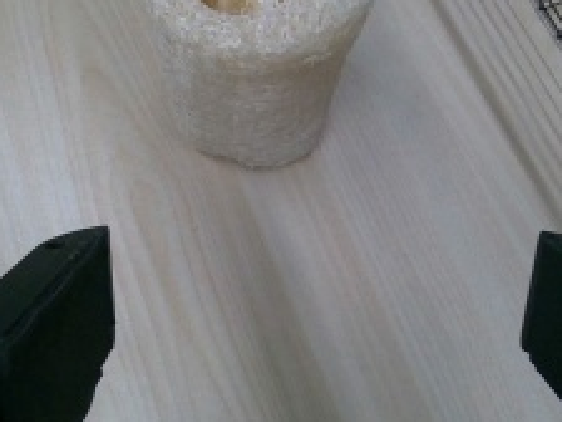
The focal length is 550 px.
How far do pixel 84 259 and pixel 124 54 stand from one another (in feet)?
0.496

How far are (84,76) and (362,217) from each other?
12.1 centimetres

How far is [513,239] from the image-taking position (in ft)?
0.650

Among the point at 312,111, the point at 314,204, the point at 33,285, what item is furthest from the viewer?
the point at 314,204

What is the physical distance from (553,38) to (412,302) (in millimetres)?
121

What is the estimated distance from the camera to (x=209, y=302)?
19.1 centimetres

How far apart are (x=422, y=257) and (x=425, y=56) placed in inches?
3.15

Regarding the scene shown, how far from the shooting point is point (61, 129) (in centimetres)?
20.6

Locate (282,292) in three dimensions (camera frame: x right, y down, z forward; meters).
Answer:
(0.000, 0.029, 0.192)

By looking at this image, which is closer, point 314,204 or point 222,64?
point 222,64

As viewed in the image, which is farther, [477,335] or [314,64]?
[477,335]

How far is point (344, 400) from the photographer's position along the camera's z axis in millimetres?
183

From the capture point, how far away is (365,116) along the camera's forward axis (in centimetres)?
20.9

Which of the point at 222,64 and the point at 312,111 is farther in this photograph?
the point at 312,111

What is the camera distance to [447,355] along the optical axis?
187 millimetres

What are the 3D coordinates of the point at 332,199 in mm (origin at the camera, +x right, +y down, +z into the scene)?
(19, -4, 201)

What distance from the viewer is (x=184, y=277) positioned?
193mm

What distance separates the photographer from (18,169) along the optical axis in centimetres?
20.2

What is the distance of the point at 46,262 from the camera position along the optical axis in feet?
0.269

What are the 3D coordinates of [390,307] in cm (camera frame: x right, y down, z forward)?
(3.8, 3.4, 19.1)

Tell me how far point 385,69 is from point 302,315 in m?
0.100

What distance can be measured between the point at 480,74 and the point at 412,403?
0.126 m

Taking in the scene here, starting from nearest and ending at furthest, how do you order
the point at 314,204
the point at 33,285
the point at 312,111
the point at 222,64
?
1. the point at 33,285
2. the point at 222,64
3. the point at 312,111
4. the point at 314,204
